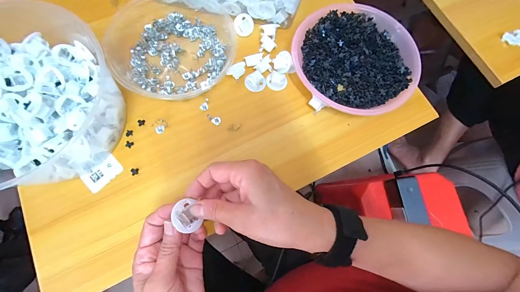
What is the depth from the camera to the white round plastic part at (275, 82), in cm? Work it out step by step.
Opposite edges: (265, 81), (287, 81)
Physical size across the view ≈ 3.4 cm
Size in the image = 287 - 265 = 22 px
Focal length ≈ 240 px
Distance from the camera = focal length × physical size / size in the image = 240 × 3.4 / 22 = 37.1 cm
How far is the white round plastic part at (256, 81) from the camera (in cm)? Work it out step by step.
Opposite edges: (246, 88), (264, 77)
Physical size across the view ≈ 3.3 cm
Size in the image = √((264 - 246)² + (88 - 77)²) = 21 px
Distance from the camera = focal length × physical size / size in the image = 240 × 3.3 / 21 = 37.7 cm
